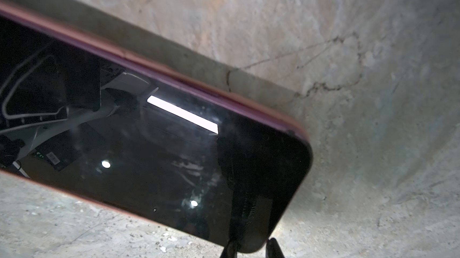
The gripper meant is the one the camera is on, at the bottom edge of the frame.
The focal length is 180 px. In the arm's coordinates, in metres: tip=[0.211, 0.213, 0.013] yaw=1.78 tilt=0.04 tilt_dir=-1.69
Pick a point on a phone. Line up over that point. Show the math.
Phone: at (104, 126)
Going straight down, the gripper lands at: (249, 220)
Error right in the picture: about -0.058 m
Error up in the picture: about 0.061 m
Picture right, in the arm's axes = (cos(yaw), sin(yaw)) = (cos(1.78), sin(1.78)) = (-0.208, 0.978)
Picture up, in the arm's axes = (-sin(yaw), cos(yaw)) = (-0.978, -0.208)
Move = error right * picture right + error up * picture up = -0.058 * (-0.208, 0.978) + 0.061 * (-0.978, -0.208) = (-0.048, -0.069) m
Target = tip + move = (0.211, 0.213) + (-0.048, -0.069) = (0.163, 0.144) m
Distance to move = sqrt((-0.048)^2 + (-0.069)^2) = 0.084 m
Lined up already (within 0.02 m)? 0.084 >= 0.02, so no
